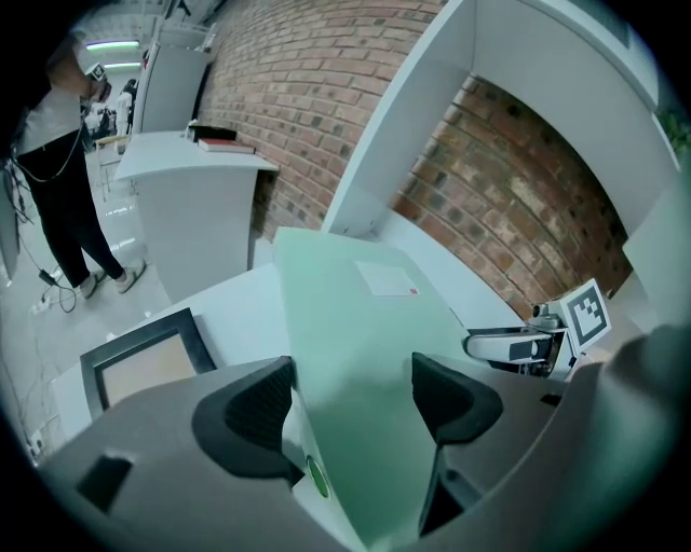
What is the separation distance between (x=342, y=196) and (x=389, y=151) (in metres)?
0.106

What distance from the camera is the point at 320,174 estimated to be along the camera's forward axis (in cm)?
52.3

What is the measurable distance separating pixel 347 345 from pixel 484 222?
47.9 centimetres

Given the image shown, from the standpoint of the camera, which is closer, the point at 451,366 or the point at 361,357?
the point at 451,366

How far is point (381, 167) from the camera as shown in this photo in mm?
230

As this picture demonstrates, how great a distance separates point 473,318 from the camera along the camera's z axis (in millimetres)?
387

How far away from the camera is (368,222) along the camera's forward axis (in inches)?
14.46

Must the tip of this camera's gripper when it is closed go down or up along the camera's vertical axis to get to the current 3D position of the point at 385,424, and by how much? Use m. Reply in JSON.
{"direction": "down", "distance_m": 0.030}

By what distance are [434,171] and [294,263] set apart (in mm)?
455

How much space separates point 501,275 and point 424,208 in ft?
0.978

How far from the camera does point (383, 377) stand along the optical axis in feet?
0.302

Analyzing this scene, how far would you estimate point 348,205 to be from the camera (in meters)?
0.236

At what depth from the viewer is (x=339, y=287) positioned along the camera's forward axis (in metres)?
0.122

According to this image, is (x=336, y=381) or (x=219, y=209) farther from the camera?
(x=219, y=209)

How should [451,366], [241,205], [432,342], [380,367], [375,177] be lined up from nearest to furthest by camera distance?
1. [451,366]
2. [380,367]
3. [432,342]
4. [375,177]
5. [241,205]

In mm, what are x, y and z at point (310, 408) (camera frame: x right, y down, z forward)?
(-20, 68, 68)

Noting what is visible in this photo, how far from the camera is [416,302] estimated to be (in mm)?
144

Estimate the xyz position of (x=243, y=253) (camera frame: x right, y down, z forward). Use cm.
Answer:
(-52.6, -10.8, 71.9)

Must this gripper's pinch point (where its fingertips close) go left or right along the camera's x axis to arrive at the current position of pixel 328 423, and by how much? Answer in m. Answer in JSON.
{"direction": "left", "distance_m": 0.019}

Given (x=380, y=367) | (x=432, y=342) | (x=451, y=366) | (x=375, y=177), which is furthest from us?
(x=375, y=177)

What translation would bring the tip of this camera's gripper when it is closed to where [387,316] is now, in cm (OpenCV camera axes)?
(2.0, -2.2, 1.2)

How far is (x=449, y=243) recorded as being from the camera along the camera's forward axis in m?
0.421

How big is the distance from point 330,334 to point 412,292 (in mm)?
92

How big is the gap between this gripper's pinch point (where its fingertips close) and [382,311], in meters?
0.034

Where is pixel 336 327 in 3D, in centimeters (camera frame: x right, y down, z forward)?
(-0.9, 3.3, 10.2)

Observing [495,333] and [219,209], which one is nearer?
[495,333]

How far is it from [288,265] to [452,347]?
15.8 centimetres
